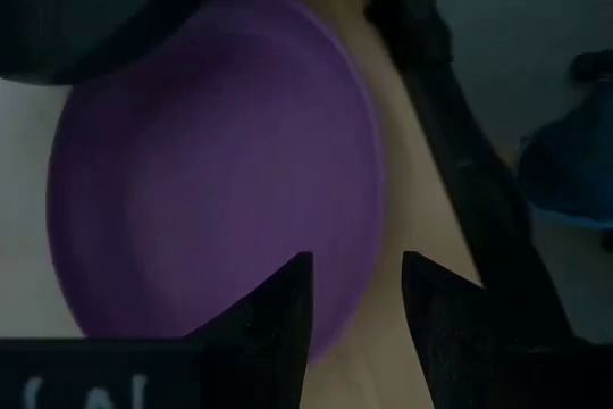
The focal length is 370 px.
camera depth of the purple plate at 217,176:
19.5 cm.
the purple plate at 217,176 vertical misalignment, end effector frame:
0.5 cm up.
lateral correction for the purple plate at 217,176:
Left.
